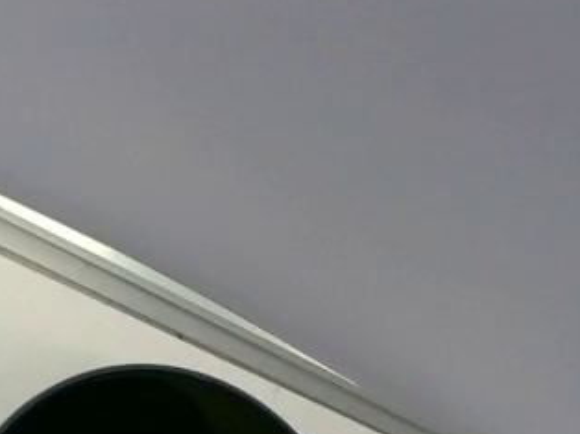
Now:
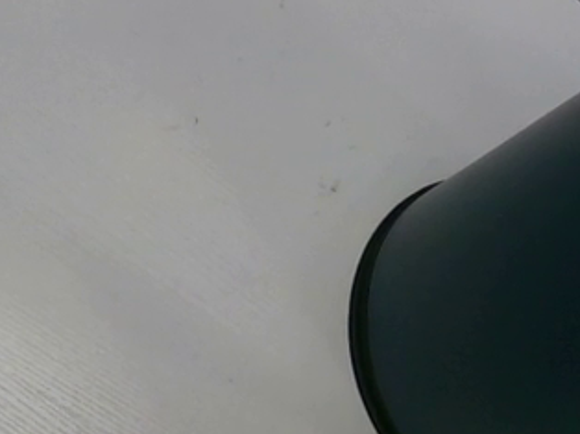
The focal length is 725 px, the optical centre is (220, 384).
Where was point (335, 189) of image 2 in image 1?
out of view
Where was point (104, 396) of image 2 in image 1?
out of view
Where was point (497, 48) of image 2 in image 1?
out of view
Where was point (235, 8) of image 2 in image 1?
out of view
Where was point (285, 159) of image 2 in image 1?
out of view
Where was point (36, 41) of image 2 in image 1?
out of view
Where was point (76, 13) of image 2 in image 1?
out of view
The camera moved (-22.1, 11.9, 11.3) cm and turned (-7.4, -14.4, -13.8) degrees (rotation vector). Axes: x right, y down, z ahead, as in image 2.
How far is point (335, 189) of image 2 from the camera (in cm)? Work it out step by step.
Same point in image 1: out of view, so can't triangulate
Depth ≈ 44.8 cm
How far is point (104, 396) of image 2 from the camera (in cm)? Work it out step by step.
Same point in image 1: out of view, so can't triangulate
Depth ≈ 37.6 cm
